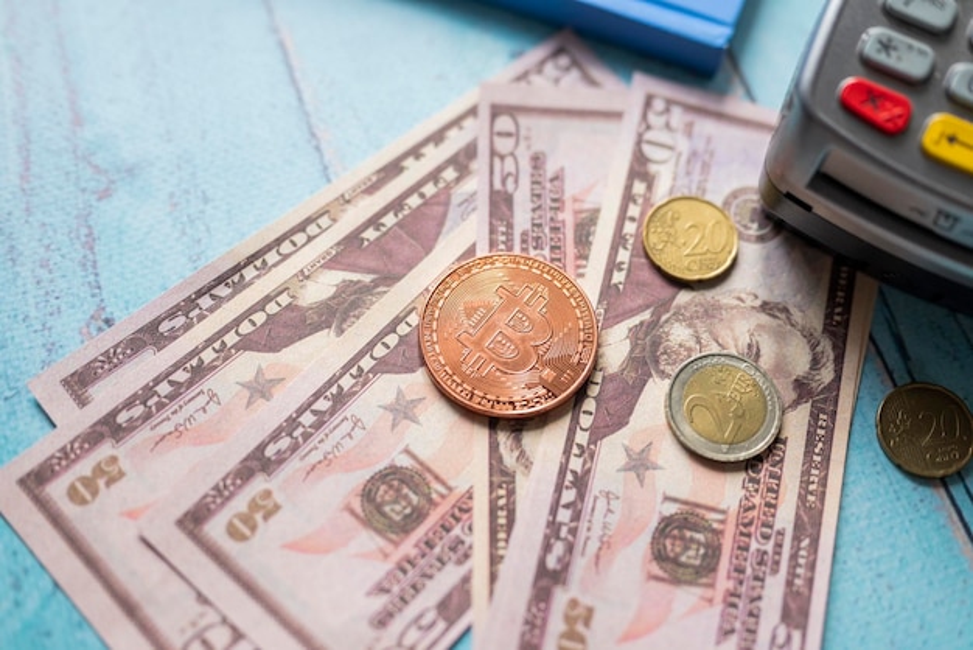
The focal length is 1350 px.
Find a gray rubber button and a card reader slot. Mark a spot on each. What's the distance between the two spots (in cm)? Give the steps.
Gray rubber button: pixel (897, 55), depth: about 27.1 cm
Card reader slot: pixel (889, 235), depth: about 28.2 cm
Gap across the image: about 3.6 cm
Depth gap = 28.2 - 27.1 = 1.1 cm
Distance = sqrt(gap across the image^2 + depth gap^2) = sqrt(3.6^2 + 1.1^2) = 3.8 cm
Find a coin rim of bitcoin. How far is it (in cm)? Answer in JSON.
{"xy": [442, 363], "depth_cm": 29.9}
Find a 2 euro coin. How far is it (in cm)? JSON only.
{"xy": [723, 408], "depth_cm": 29.9}
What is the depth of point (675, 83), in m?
0.336
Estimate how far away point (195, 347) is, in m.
0.303
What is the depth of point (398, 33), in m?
0.342
